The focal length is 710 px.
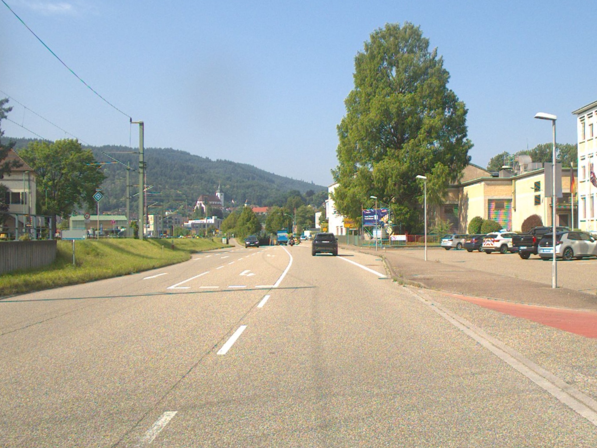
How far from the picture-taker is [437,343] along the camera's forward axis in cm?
1020

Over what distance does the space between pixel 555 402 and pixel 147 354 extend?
519 cm

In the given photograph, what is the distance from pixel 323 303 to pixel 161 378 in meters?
8.50

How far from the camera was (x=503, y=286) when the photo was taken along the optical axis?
63.5ft

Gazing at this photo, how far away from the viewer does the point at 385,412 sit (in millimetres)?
6144

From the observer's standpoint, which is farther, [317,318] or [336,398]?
[317,318]

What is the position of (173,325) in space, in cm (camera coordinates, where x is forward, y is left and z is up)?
(1232, 215, -167)

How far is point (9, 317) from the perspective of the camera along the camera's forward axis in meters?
13.8

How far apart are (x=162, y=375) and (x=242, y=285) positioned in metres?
13.7

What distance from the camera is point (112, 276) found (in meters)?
29.0

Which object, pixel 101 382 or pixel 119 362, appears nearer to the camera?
pixel 101 382

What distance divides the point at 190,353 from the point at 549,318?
6.95m

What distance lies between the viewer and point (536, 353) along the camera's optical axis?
908cm

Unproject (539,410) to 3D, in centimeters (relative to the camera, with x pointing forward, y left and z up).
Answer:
(631, -219, -162)

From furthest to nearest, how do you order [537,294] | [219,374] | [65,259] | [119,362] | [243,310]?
[65,259], [537,294], [243,310], [119,362], [219,374]

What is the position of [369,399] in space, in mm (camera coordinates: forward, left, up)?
(6659, -670, -1577)

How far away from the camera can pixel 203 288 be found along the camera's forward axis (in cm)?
2090

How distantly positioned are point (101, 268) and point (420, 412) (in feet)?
84.3

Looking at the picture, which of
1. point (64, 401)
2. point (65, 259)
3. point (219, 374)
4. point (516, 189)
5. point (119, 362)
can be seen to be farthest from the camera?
point (516, 189)

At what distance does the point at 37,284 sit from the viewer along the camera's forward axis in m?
21.6

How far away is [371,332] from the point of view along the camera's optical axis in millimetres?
11171

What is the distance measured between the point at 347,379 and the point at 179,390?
1.78 metres

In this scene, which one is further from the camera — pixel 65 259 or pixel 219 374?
pixel 65 259
